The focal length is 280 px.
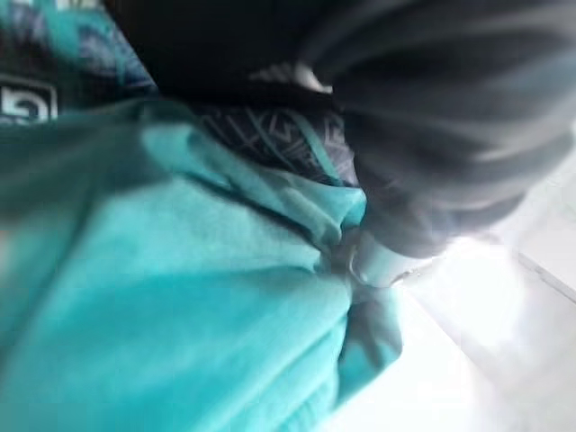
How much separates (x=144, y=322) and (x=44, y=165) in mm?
60

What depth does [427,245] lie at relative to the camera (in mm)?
94

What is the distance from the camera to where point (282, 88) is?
9.7 centimetres

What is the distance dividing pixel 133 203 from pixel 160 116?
3.4 centimetres

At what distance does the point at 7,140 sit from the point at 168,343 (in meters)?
0.08

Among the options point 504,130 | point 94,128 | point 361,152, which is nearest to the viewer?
point 504,130

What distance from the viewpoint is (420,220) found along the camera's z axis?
8.5 cm

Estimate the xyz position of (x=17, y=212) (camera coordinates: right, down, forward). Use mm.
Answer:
(-83, -6, 85)

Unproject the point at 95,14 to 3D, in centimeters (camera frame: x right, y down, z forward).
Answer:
(-7.5, -8.3, 10.6)

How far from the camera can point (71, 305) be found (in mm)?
85

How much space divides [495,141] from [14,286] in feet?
0.41

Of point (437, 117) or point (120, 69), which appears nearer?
point (437, 117)

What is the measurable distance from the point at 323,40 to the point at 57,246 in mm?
94

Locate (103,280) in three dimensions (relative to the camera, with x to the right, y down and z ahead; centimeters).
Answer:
(-6.1, 1.5, 9.0)

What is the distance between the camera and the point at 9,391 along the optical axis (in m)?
0.07

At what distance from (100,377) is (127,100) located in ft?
0.32

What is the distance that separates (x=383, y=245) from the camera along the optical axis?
10.3 centimetres

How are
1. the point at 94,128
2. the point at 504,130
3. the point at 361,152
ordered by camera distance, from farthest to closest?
1. the point at 94,128
2. the point at 361,152
3. the point at 504,130

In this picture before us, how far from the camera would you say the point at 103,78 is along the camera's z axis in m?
0.11

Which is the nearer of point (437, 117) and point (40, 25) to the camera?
point (437, 117)

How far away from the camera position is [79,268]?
88 millimetres

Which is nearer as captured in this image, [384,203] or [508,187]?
[508,187]

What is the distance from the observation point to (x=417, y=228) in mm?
88
